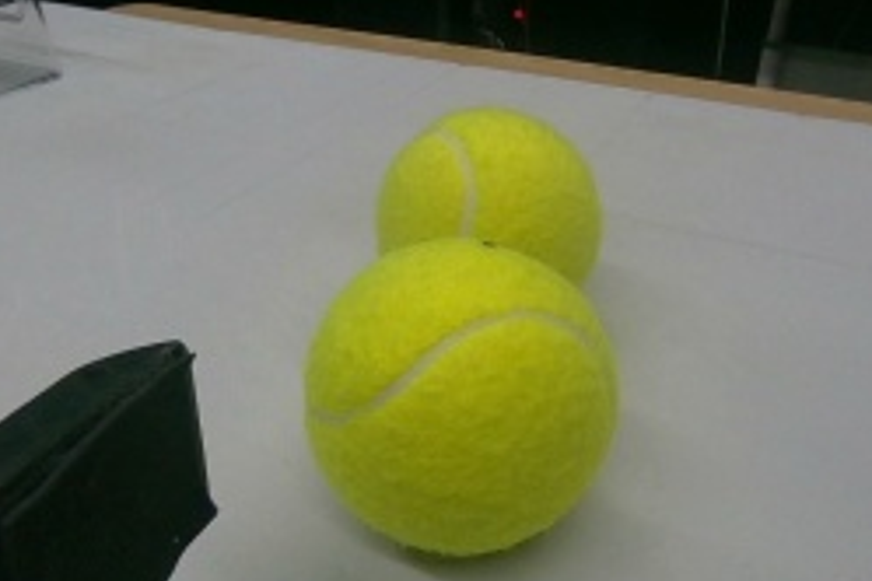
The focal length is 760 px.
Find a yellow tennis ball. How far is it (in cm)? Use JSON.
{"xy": [464, 393], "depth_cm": 13.3}
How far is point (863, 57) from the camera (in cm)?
137.2
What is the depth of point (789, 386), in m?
0.217
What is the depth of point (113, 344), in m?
0.232
